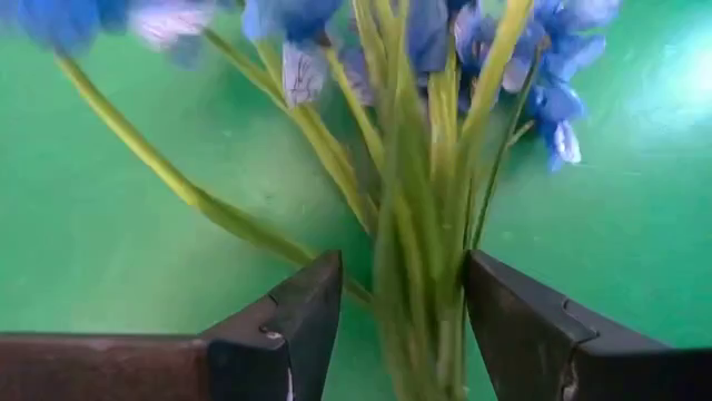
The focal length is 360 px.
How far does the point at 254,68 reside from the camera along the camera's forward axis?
0.116m

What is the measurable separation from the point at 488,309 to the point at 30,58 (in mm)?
147

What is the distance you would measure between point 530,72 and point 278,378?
11.3 cm

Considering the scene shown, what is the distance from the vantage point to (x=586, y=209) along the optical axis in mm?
126

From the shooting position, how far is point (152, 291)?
11.0cm

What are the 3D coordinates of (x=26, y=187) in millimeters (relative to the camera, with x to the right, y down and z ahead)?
(-100, -5, 107)

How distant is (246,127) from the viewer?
11.6 cm

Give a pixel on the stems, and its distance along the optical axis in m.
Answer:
[406, 323], 0.107 m

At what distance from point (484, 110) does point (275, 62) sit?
66mm

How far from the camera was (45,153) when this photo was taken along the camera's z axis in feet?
0.354

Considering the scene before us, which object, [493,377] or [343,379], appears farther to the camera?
[343,379]

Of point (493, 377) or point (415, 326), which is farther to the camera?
point (415, 326)

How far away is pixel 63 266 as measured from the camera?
10.7cm

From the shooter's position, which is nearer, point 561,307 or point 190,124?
point 561,307

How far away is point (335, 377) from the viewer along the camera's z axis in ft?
0.371

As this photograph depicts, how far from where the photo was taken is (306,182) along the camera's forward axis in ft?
0.383

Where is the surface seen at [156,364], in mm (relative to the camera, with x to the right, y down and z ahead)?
(-20, 16, 35)

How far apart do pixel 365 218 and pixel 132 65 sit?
0.288 ft
